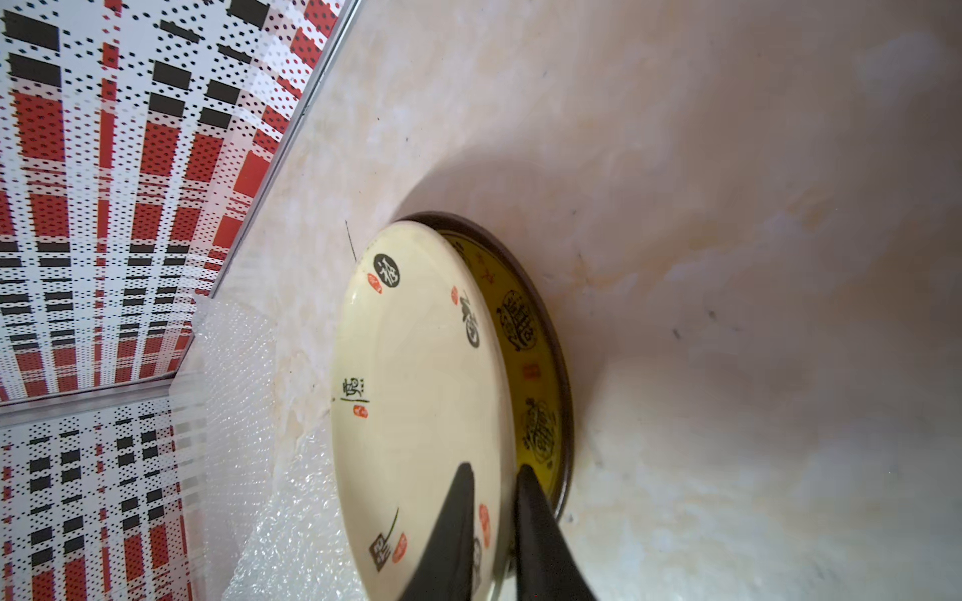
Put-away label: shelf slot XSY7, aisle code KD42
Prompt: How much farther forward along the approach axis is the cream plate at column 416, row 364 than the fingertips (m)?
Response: 0.071m

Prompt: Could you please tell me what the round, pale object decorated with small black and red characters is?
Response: It is a cream-coloured plate.

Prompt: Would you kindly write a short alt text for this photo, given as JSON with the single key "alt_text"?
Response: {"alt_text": "A gripper at a decorated cream plate resting against a yellow, dark-rimmed one on a pale surface, with bubble wrap and patterned mats nearby."}

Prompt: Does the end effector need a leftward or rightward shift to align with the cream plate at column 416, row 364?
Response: left

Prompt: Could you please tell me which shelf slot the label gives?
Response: Shelf slot XSY7

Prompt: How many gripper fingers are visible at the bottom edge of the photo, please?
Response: There are two gripper fingers visible.

